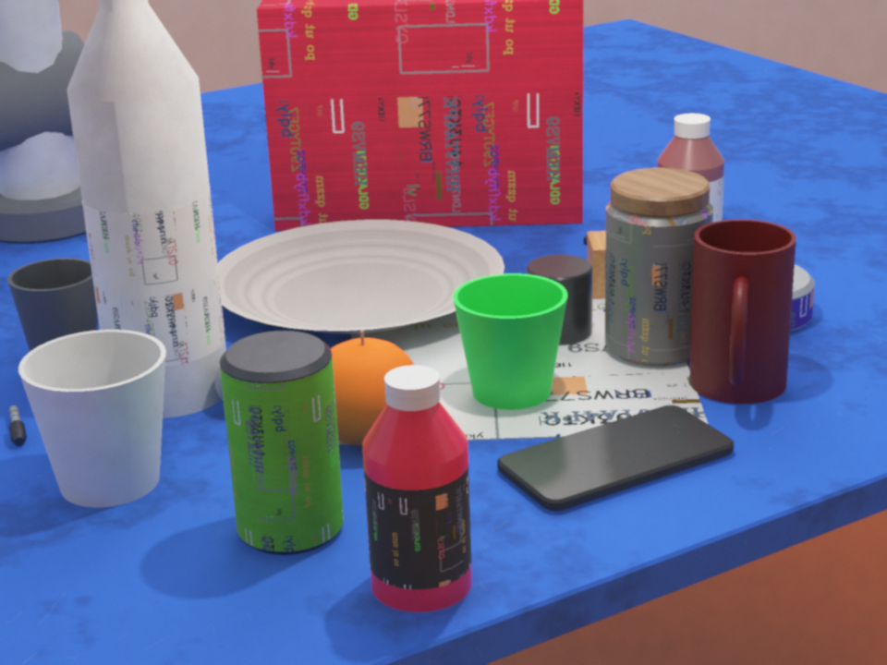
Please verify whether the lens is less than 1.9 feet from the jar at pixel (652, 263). Nope
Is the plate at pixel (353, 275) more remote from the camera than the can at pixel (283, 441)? Yep
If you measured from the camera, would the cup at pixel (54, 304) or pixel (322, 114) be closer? The cup at pixel (54, 304)
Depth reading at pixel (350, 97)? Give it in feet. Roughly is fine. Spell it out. Five feet
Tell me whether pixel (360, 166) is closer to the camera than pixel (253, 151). Yep
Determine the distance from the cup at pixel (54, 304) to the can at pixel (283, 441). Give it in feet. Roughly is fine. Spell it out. One foot
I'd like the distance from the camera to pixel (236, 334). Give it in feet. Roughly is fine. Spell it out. Four feet
